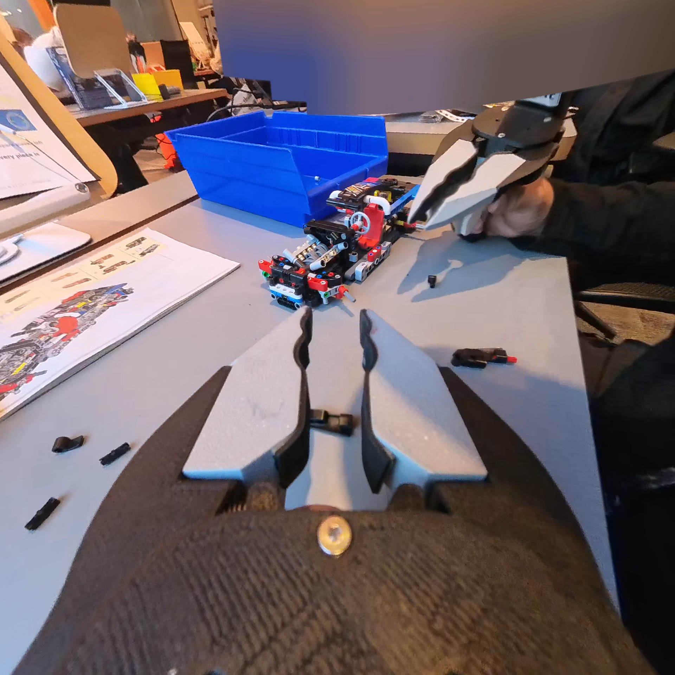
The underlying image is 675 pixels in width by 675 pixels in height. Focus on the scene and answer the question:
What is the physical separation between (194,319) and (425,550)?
0.288m

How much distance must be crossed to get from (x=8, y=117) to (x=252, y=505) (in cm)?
53.7

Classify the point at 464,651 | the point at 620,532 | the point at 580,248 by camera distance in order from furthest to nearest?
the point at 580,248, the point at 620,532, the point at 464,651

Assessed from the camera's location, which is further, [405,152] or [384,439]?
[405,152]

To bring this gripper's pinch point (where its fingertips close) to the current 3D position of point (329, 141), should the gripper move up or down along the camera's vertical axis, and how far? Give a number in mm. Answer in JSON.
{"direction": "up", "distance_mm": 337}

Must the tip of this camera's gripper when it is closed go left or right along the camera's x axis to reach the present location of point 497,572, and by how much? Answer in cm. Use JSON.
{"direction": "right", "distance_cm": 2.6}

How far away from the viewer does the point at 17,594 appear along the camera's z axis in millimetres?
139

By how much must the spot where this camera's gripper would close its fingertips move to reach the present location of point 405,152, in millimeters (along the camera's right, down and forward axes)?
(127, -328, 372)

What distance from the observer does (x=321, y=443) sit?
186 millimetres

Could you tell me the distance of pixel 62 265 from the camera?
14.74 inches

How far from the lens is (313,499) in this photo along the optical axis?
0.533 feet

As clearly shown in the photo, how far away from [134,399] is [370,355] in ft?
0.675

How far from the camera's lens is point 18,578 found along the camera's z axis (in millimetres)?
144

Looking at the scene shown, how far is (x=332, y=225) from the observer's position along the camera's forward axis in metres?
0.292

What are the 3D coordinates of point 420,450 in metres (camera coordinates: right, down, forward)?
(0.020, 0.027, 0.068)

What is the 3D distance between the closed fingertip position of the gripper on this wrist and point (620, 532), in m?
0.232

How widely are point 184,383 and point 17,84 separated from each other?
0.443 metres

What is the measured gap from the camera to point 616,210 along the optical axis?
287mm

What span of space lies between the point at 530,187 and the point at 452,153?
9.0 cm

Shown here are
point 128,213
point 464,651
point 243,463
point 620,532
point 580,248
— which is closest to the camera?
point 464,651

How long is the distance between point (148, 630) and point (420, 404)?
0.225 ft

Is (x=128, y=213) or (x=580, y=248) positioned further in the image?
(x=128, y=213)

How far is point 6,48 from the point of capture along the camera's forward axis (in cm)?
33.6

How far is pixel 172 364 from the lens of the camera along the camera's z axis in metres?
0.241

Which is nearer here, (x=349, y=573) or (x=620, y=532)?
(x=349, y=573)

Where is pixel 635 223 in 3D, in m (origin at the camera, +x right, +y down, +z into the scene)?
(0.300, -0.115, 0.285)

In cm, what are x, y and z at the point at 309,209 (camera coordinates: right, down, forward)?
(-3.6, -16.9, 37.2)
